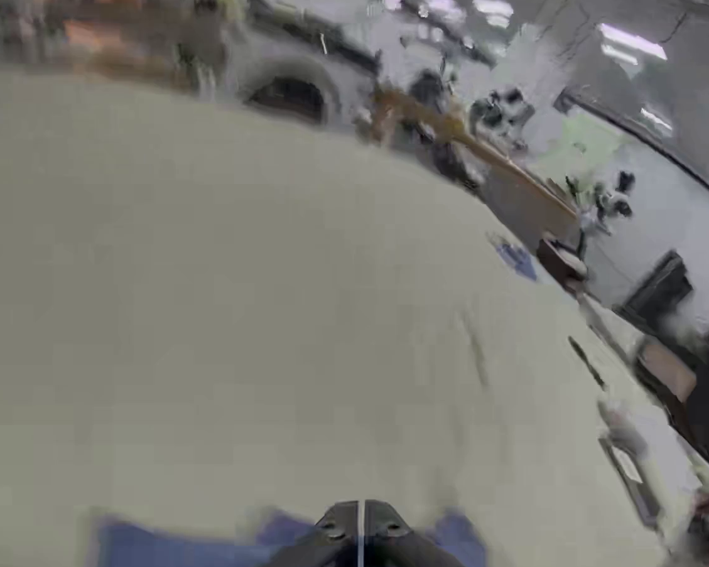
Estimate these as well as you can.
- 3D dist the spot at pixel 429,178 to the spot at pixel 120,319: 42.7 inches
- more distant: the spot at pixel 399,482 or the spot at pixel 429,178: The spot at pixel 429,178
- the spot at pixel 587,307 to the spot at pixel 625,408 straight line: 54.7 inches
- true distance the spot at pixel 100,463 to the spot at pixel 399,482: 8.5 inches
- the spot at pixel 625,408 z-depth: 18.4 inches
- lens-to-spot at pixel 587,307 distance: 64.1 inches
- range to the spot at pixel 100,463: 6.3 inches
